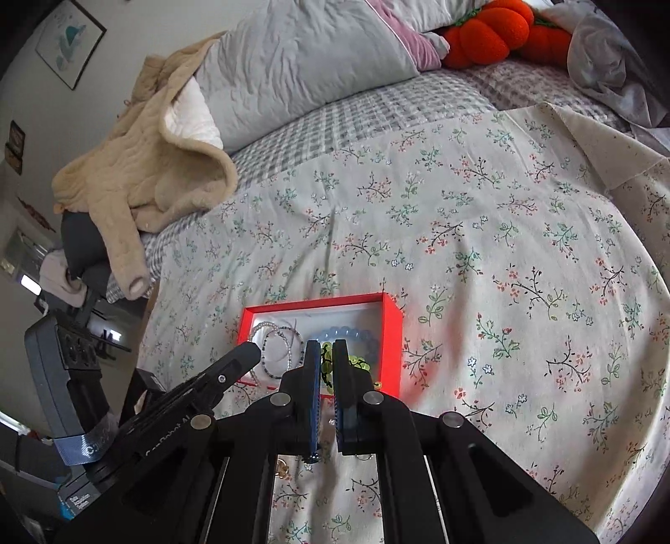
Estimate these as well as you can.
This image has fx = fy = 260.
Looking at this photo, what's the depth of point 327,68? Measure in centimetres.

Somewhere near 45.4 centimetres.

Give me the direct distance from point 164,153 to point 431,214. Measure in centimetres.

About 94.2 centimetres.

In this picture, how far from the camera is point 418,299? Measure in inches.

About 10.2 inches from the camera.

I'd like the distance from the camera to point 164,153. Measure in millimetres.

Approximately 731 millimetres.

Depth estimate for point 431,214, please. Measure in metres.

Estimated at 0.308 metres.

